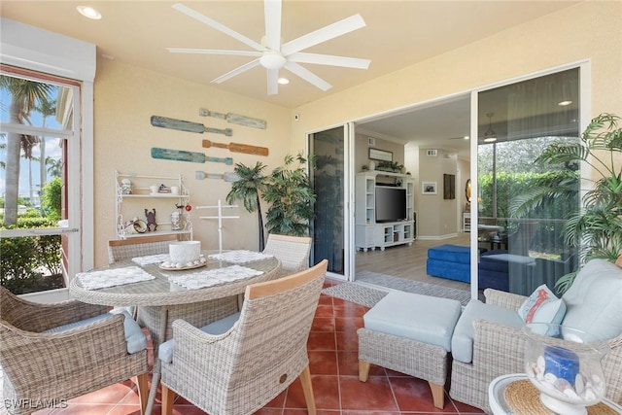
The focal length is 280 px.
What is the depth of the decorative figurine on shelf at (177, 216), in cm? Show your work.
Edge pixels: (177, 205), (177, 230)
Actual span ≈ 33.1 cm
Span in pixels = 230 - 205 = 25 px
Depth = focal length * actual span / span in pixels = 280 * 33.1 / 25 = 370.7 cm
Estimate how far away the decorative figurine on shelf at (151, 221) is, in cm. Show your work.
Edge pixels: (147, 208), (149, 231)
Actual span ≈ 28.9 cm
Span in pixels = sqrt((149 - 147)^2 + (231 - 208)^2) = 23 px
Depth = focal length * actual span / span in pixels = 280 * 28.9 / 23 = 351.8 cm
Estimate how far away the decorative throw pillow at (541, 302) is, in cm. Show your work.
Edge pixels: (518, 309), (566, 309)
Actual span ≈ 25.2 cm
Span in pixels = 566 - 518 = 48 px
Depth = focal length * actual span / span in pixels = 280 * 25.2 / 48 = 147.0 cm
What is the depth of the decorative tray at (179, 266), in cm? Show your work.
Edge pixels: (158, 268), (207, 262)
Actual span ≈ 30.8 cm
Span in pixels = sqrt((207 - 158)^2 + (268 - 262)^2) = 49 px
Depth = focal length * actual span / span in pixels = 280 * 30.8 / 49 = 176.0 cm
